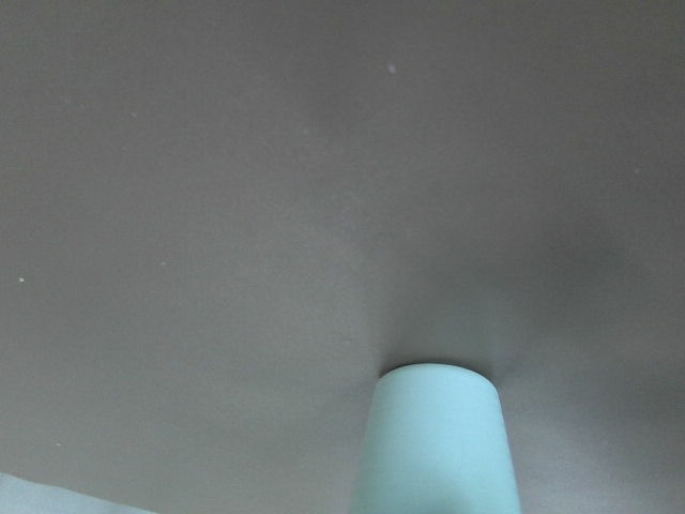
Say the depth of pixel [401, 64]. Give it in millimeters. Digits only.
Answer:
111
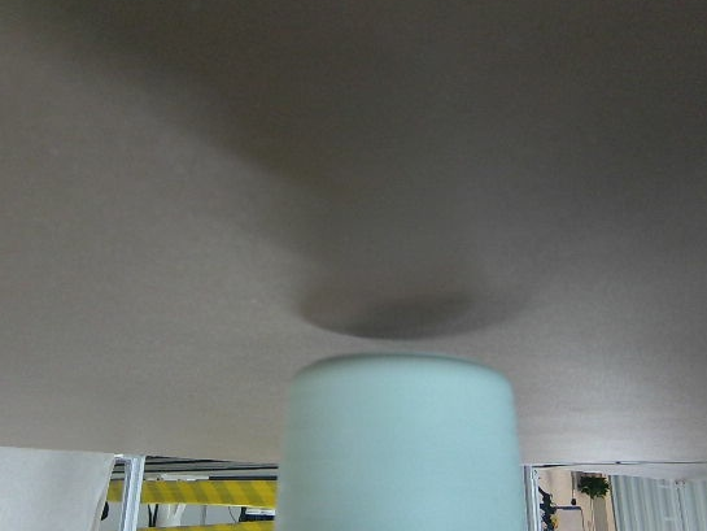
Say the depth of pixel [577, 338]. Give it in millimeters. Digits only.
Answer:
170
